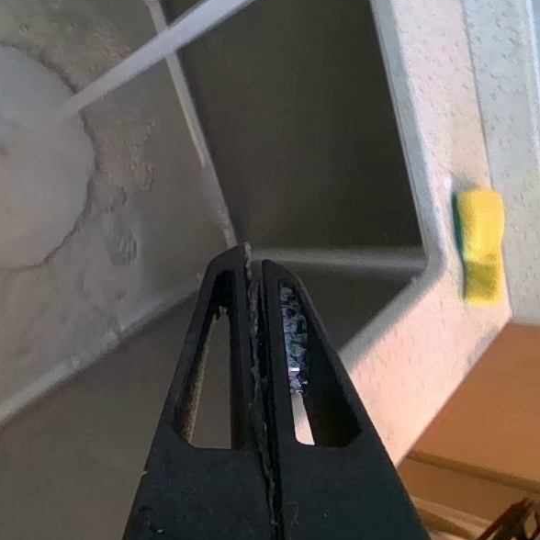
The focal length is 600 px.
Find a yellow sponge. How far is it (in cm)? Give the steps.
Position in the image: (479, 241)
Edges: (478, 186), (478, 304)
Apparent size = 304 − 186 = 118 px
Physical size ≈ 10.0 cm
Distance = focal length × physical size ÷ apparent size = 600 × 10.0 ÷ 118 = 50.8 cm
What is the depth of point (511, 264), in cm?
55.9
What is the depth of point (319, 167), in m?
0.520
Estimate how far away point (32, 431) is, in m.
0.466
